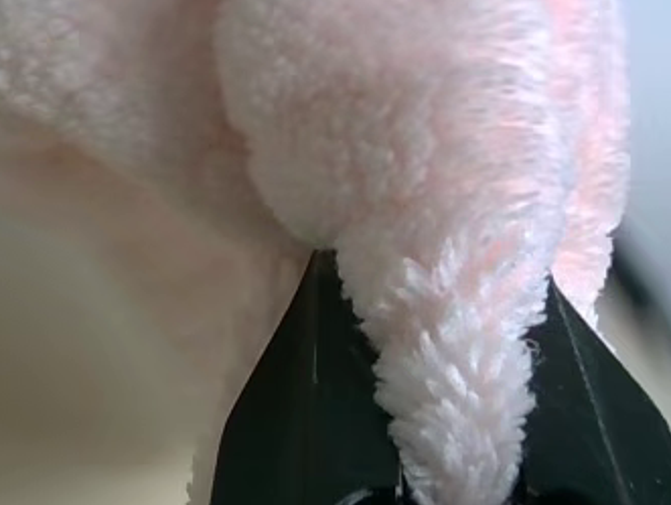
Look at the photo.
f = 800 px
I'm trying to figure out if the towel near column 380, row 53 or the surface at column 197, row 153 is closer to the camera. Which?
the towel near column 380, row 53
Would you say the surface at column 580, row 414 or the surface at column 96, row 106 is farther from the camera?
the surface at column 96, row 106
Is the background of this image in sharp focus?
No, the background appears soft and blurred.
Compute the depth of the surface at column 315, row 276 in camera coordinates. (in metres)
~0.069 m
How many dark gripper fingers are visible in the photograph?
Two gripper fingers.
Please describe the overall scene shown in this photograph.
A fluffy, pale pink fabric hangs in folds and fills much of the view. Part of it narrows down between two dark, pointed gripper fingers at the bottom of the image. The background is pale and indistinct.
